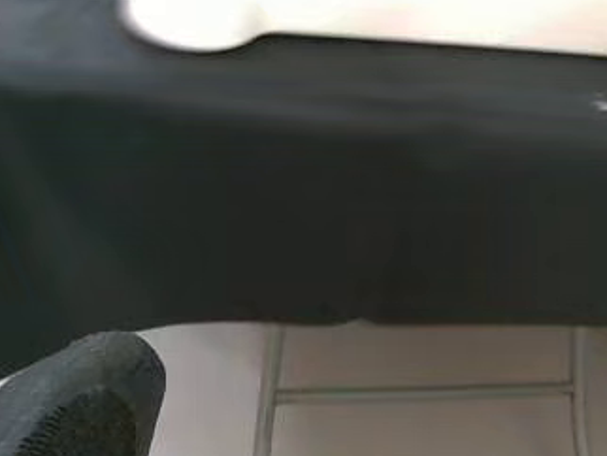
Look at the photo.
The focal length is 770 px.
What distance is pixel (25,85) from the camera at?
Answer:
10.9 inches
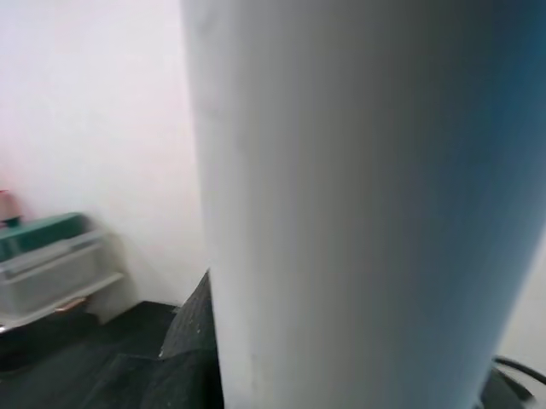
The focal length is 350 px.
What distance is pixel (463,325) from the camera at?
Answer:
2.4 inches
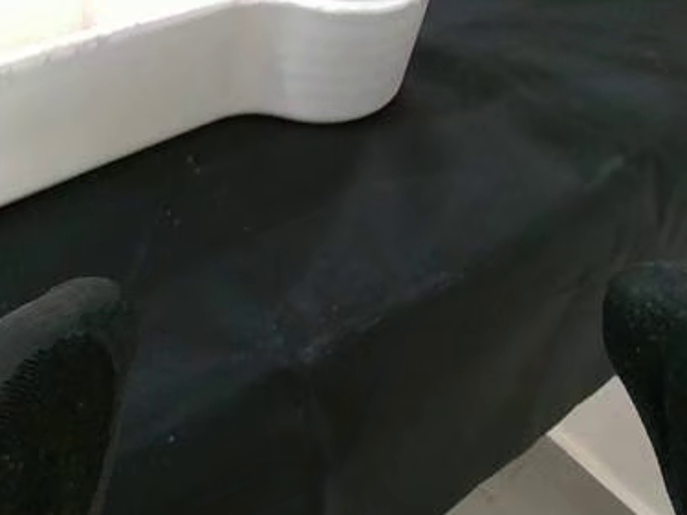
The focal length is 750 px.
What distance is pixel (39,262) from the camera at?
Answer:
6.6 inches
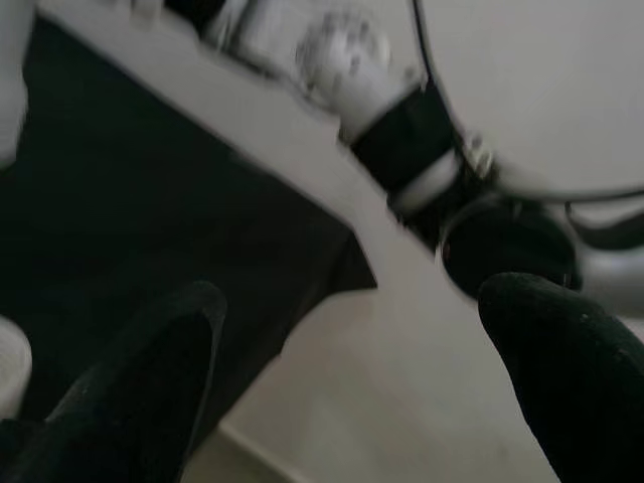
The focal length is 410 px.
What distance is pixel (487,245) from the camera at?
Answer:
8.6 inches
